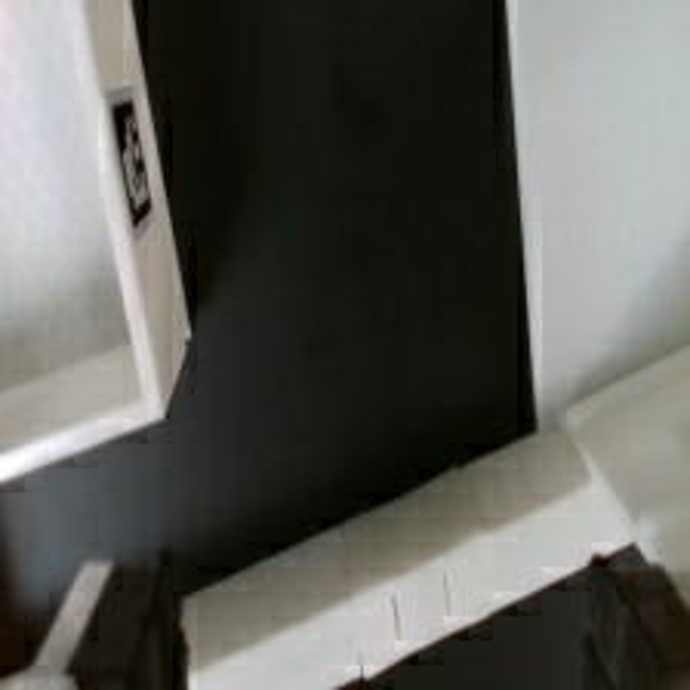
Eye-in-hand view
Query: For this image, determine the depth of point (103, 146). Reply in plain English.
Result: It's roughly 13 centimeters from the lens.
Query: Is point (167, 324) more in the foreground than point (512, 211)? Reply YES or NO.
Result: YES
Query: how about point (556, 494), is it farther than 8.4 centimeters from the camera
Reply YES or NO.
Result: YES
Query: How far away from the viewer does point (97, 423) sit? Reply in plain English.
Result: Roughly 14 centimeters from the viewpoint.
